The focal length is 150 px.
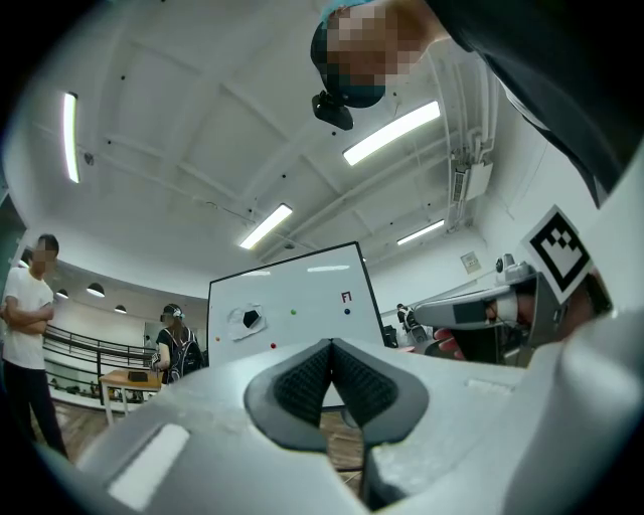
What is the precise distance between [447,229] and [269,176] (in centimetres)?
510.5

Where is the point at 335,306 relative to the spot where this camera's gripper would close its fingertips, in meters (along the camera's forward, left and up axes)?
(0.705, -0.050, -0.206)

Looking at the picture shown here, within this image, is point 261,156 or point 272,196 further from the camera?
point 272,196

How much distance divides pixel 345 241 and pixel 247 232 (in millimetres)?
2544

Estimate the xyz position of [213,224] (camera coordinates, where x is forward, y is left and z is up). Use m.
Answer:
(2.911, 2.491, 0.776)

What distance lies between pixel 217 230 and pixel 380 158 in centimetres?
375.1

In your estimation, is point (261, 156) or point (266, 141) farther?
point (261, 156)

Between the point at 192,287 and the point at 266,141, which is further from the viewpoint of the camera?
the point at 192,287

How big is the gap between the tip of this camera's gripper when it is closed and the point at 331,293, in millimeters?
754

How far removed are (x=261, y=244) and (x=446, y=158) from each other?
458.4 centimetres

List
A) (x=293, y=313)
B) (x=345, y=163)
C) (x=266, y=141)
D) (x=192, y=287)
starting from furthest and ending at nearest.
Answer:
(x=192, y=287)
(x=345, y=163)
(x=266, y=141)
(x=293, y=313)

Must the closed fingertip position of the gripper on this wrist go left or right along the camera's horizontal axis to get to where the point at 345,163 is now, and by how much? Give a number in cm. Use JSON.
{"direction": "right", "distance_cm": 34.5}

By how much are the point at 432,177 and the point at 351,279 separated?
130.50 inches

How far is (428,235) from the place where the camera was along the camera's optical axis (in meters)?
4.182

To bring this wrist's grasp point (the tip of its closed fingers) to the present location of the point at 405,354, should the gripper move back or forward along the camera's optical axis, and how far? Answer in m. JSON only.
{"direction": "back", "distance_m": 0.037}

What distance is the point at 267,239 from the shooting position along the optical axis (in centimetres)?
360.8

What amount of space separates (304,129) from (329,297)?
232.4 cm

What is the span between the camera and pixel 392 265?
4.760 meters

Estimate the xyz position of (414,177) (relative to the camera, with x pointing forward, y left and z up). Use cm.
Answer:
(260.2, -180.0, 166.4)

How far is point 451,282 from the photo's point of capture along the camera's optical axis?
12.229 ft

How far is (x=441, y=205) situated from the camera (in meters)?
3.343

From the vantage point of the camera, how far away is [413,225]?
12.822 ft

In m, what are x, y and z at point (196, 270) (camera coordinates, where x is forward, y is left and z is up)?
(2.810, 2.883, -0.240)

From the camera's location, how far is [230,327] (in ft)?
2.836

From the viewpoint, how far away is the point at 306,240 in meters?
3.701

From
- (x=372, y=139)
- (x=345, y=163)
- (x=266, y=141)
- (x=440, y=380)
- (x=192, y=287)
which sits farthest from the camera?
(x=192, y=287)

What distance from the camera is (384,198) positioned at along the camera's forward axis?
301.7 cm
